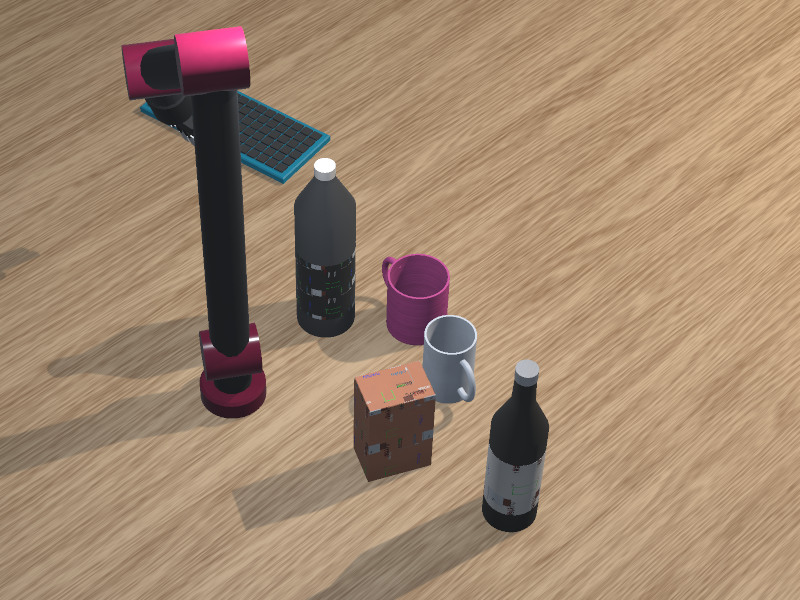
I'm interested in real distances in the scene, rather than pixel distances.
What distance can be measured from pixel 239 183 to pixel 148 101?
0.26 m

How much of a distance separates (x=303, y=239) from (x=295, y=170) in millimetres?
393

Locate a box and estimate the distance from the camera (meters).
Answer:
(393,420), 2.315 meters

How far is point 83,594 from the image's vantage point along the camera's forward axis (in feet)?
7.43

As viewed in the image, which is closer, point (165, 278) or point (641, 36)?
point (165, 278)

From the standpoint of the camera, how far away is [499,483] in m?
2.28

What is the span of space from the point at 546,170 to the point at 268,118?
1.548 ft

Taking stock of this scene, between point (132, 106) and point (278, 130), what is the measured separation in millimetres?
261

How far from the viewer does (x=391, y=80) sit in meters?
2.98

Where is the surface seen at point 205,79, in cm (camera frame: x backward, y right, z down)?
(-199.3, -22.5, -25.5)

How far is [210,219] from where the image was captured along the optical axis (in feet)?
7.18

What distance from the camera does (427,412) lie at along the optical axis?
2.33m

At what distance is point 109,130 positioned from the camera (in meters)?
2.87

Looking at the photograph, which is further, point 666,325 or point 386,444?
point 666,325

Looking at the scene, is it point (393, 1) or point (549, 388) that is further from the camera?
point (393, 1)

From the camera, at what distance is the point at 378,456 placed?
236.3cm

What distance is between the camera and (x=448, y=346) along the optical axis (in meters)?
2.51

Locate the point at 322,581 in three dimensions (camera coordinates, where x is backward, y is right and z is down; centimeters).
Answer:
(-228.7, -10.3, 37.4)
